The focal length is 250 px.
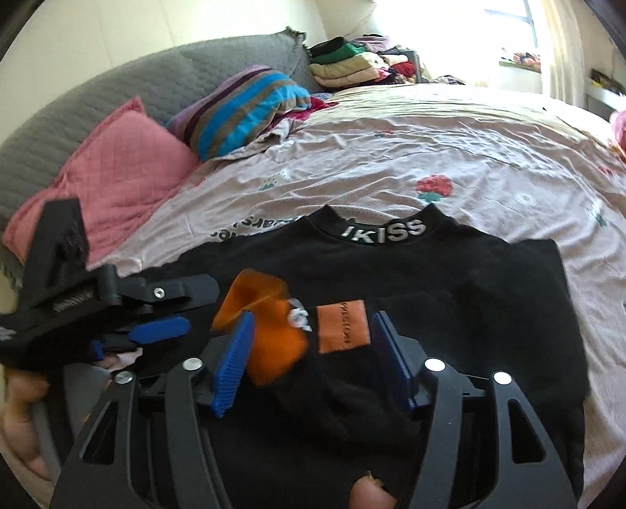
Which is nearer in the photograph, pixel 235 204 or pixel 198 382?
pixel 198 382

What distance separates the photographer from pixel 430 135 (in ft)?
1.47

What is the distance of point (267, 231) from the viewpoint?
323mm

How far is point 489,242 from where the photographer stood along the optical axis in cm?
20.7

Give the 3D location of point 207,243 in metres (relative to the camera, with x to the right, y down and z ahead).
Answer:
(-0.153, -0.016, 0.335)

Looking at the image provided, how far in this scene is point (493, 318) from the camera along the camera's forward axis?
0.498ft

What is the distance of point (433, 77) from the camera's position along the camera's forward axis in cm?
175.3

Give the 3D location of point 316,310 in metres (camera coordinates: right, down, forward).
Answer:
(0.003, 0.049, 0.210)

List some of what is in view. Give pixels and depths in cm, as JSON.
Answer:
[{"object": "bed", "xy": [456, 159], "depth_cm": 35.7}, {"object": "pink pillow", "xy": [114, 167], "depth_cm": 52.7}]

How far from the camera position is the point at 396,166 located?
38.1cm

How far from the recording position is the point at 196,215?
0.45 metres

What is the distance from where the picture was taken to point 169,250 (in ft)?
1.25

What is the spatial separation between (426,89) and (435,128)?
0.84 metres

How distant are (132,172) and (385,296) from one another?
2.473 ft

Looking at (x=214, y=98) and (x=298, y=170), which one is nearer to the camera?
(x=298, y=170)

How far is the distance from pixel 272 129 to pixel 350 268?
597mm

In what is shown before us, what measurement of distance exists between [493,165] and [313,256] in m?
0.35

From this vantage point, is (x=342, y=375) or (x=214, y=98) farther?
(x=214, y=98)
